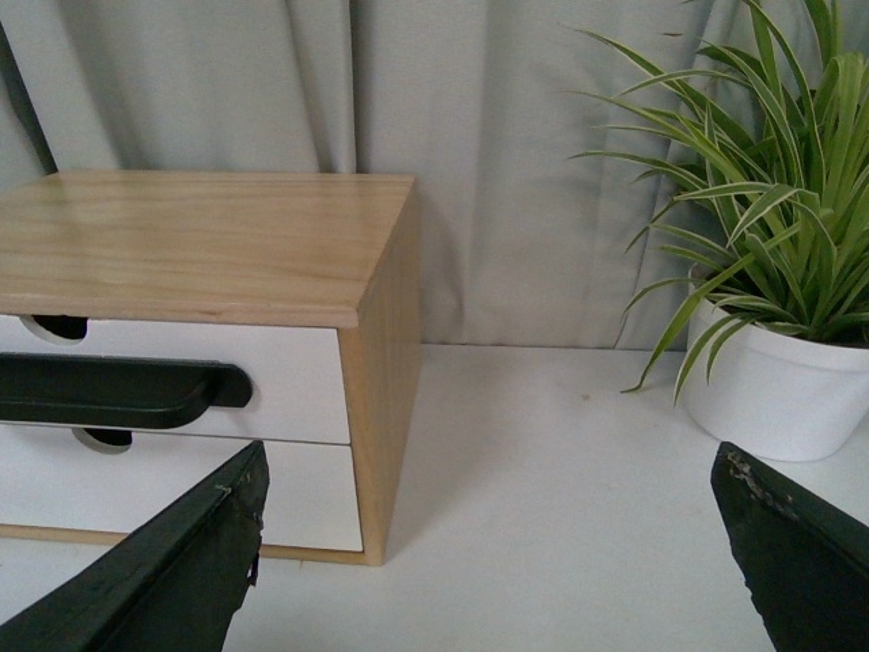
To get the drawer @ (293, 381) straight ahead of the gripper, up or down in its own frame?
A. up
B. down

B. down

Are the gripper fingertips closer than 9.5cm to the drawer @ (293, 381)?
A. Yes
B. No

B. No

